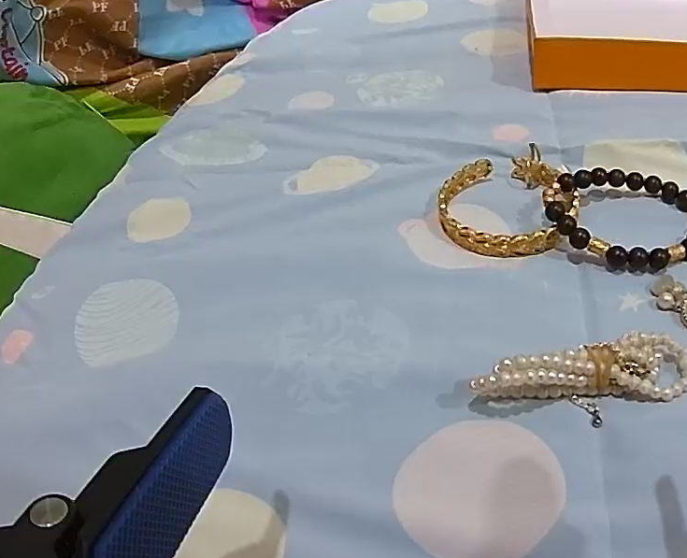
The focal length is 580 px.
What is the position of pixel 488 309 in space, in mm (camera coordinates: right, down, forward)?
(50, 11, 196)

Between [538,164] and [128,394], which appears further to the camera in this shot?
[538,164]

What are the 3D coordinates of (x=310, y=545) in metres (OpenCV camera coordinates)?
(-0.012, 0.073, 0.147)

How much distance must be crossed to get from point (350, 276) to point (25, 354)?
147mm

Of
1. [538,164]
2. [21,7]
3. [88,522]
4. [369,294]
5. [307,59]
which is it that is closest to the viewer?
[88,522]

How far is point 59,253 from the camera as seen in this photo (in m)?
0.275

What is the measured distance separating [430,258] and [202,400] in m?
0.130

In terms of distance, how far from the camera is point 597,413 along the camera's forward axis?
0.156 meters

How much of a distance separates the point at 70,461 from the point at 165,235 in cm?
12.1

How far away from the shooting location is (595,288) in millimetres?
191

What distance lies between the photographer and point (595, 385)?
157 mm

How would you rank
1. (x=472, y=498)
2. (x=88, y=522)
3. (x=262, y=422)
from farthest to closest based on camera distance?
1. (x=262, y=422)
2. (x=472, y=498)
3. (x=88, y=522)

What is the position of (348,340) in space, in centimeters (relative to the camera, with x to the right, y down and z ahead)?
(0.1, 2.1, 19.9)

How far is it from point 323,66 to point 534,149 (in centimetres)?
18.9

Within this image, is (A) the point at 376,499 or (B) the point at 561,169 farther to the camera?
(B) the point at 561,169

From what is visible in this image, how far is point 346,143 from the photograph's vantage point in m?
0.298

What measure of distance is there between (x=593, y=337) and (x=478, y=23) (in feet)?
1.005

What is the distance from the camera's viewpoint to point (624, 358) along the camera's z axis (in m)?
0.154

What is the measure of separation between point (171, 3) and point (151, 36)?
0.048m

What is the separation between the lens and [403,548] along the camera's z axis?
141 millimetres

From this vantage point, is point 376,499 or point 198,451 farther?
point 376,499

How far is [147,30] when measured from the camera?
1.898ft

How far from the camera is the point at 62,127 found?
0.484 m
